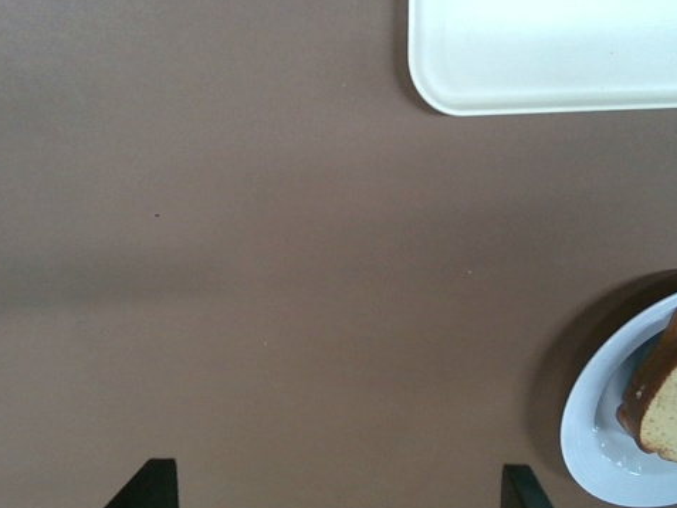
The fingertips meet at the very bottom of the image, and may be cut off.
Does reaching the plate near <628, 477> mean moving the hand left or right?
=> right
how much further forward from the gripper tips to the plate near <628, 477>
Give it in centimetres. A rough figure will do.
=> 29
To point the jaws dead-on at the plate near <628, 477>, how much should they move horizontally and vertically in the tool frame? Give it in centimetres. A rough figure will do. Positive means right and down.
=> [23, 13]
